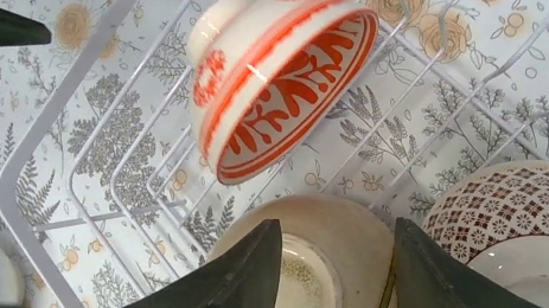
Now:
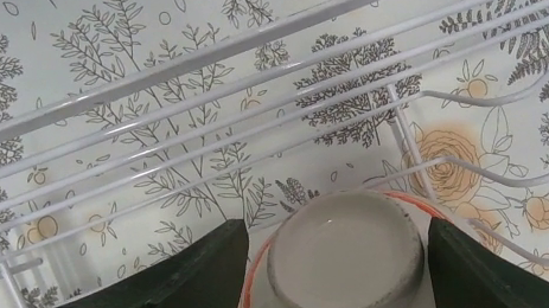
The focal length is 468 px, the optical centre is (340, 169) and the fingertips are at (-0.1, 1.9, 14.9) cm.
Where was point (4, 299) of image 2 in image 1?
[168, 223]
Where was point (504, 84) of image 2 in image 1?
out of view
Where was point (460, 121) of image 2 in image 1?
out of view
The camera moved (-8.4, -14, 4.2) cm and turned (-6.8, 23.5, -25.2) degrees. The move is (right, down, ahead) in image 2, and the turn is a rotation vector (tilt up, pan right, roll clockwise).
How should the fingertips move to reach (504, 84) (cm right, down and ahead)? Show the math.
Same point in image 1: out of view, so can't triangulate
Depth by eye ≈ 24.0 cm
Right of the camera = (x − centre x) × depth / focal length = (504 − 340) × 24.0 / 468 = 8.4 cm
Down from the camera = (y − centre y) × depth / focal length = (84 − 169) × 24.0 / 468 = -4.4 cm
From the fingertips = (right, down, depth) − fingertips = (8.4, -4.4, 24.0) − (-0.1, 1.9, 14.9) = (8.5, -6.3, 9.1) cm
Between the fingers? no
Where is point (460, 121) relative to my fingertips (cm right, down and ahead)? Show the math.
Same point in image 1: out of view, so can't triangulate
Depth by eye ≈ 23.9 cm
Right of the camera = (x − centre x) × depth / focal length = (460 − 340) × 23.9 / 468 = 6.1 cm
Down from the camera = (y − centre y) × depth / focal length = (121 − 169) × 23.9 / 468 = -2.5 cm
From the fingertips = (right, down, depth) − fingertips = (6.1, -2.5, 23.9) − (-0.1, 1.9, 14.9) = (6.2, -4.4, 9.0) cm
Between the fingers? no
